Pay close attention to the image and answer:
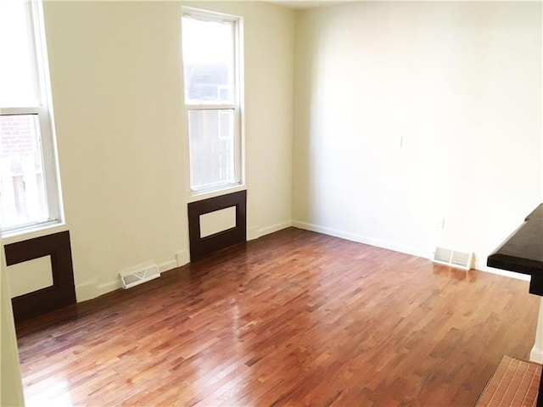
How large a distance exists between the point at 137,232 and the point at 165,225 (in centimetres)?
29

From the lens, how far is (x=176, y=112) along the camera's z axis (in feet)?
12.9

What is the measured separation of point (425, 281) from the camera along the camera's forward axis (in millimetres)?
3844

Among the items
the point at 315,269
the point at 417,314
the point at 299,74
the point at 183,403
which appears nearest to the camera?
the point at 183,403

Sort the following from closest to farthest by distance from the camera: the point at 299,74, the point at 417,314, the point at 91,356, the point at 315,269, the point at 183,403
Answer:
the point at 183,403, the point at 91,356, the point at 417,314, the point at 315,269, the point at 299,74

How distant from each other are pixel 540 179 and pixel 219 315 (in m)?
2.83

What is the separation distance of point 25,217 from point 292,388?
2205 mm

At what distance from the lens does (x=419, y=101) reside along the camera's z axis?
167 inches

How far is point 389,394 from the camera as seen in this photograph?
238 cm

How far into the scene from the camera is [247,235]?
194 inches

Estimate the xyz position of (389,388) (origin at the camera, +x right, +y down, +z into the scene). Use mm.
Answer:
(639, 1008, 2430)

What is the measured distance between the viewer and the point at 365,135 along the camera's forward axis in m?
4.67

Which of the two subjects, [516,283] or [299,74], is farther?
[299,74]

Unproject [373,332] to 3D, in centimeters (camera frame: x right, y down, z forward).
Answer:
(69, 87, 301)

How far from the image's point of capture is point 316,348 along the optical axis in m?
2.82

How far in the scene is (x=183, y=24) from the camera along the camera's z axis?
13.0ft

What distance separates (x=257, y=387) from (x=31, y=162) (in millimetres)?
2181

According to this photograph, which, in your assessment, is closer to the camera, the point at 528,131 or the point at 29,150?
the point at 29,150

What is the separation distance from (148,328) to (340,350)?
1304 millimetres

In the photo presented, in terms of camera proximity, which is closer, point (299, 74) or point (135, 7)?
point (135, 7)

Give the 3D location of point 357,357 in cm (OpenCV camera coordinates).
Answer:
(52, 94, 272)

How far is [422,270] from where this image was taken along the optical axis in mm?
4117

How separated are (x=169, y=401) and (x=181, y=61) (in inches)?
108
